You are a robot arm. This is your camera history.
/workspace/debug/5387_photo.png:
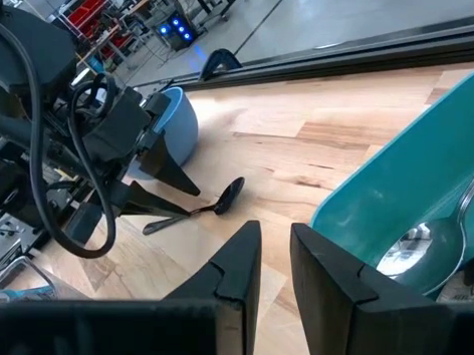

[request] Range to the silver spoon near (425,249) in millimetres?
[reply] 167 mm
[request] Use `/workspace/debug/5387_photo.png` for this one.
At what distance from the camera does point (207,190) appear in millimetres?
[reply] 388 mm
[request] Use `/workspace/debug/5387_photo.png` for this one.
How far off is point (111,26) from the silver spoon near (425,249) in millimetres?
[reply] 5861 mm
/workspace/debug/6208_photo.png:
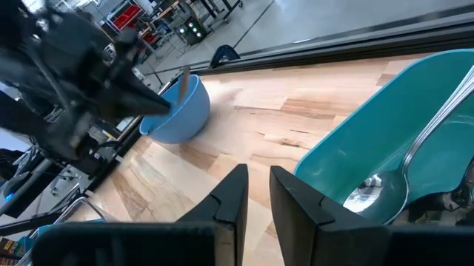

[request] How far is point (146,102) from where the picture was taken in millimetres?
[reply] 301 mm
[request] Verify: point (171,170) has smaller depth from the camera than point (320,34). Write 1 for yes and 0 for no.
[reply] 1
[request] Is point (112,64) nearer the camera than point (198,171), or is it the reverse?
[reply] point (112,64)
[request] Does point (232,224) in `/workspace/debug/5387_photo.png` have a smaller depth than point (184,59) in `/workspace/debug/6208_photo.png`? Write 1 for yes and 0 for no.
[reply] 1
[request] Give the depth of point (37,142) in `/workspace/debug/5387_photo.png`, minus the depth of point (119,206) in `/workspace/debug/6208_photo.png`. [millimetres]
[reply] -235 mm
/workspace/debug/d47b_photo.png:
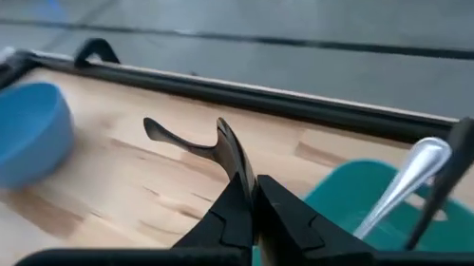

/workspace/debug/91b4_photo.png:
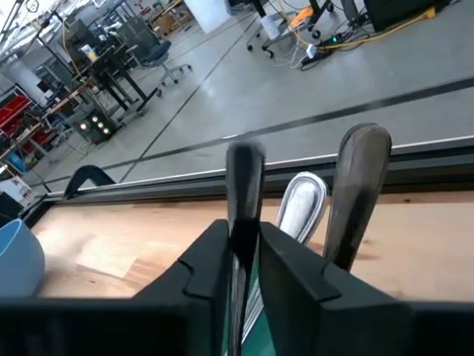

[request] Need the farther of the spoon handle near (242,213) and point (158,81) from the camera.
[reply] point (158,81)
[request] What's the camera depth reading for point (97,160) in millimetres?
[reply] 4322 mm
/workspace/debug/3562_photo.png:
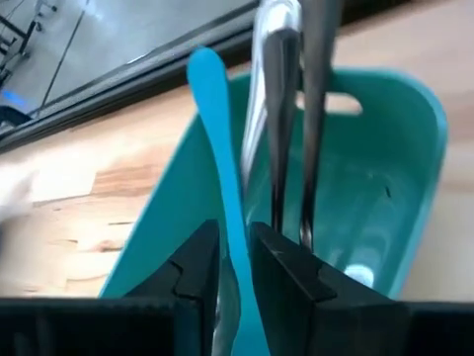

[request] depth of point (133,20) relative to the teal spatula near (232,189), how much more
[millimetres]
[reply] 2496 mm
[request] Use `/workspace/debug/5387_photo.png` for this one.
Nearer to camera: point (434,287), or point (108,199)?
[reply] point (434,287)
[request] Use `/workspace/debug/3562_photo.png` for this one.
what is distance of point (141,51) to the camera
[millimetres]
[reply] 2309 mm
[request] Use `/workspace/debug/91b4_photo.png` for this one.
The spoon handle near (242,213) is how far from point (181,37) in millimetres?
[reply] 5874 mm
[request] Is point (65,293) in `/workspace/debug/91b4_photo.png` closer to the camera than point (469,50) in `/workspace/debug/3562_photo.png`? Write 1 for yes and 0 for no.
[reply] 0
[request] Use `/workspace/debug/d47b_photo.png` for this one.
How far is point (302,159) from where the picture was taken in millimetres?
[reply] 316 mm
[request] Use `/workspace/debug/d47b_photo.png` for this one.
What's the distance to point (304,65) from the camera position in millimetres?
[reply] 1843 mm
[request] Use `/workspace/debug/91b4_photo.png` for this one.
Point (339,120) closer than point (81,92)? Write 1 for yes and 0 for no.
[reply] 1
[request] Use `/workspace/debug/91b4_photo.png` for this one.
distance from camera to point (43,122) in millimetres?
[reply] 4760 mm
